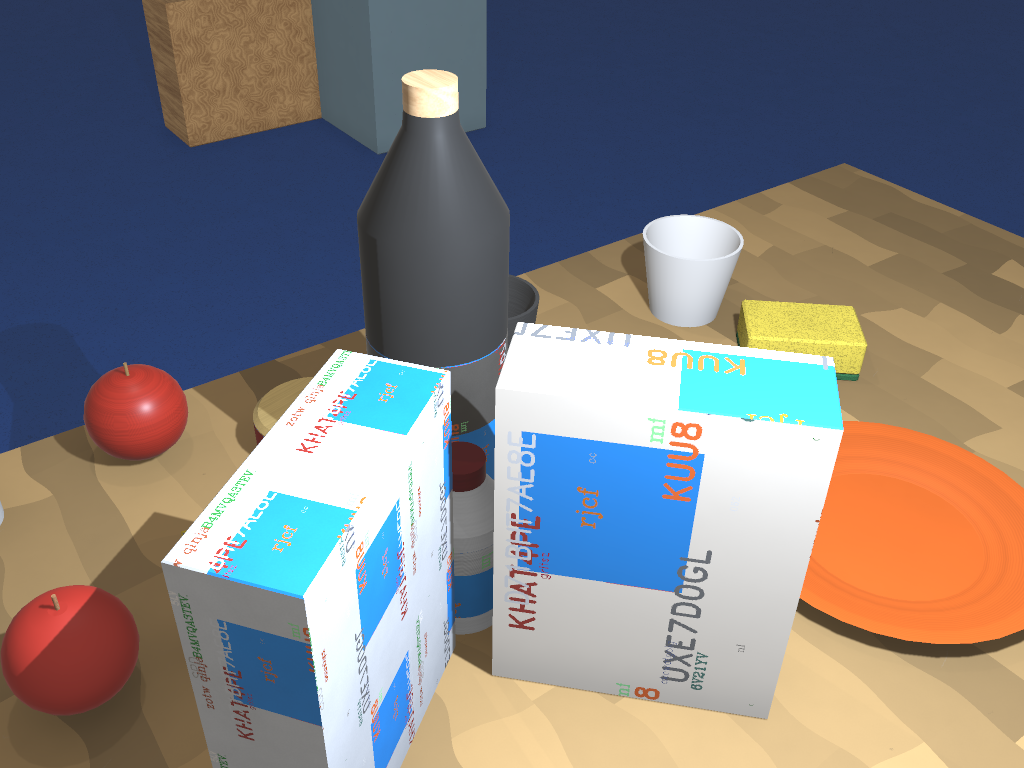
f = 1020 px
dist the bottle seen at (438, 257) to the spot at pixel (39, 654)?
0.300 meters.

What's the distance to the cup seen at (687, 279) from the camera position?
0.890 meters.

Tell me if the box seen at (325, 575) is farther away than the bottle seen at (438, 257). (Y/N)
N.

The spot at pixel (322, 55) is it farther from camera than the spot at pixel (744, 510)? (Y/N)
Y.

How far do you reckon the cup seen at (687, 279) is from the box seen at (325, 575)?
0.568 meters.

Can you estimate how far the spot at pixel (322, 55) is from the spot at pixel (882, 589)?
2.567 meters.

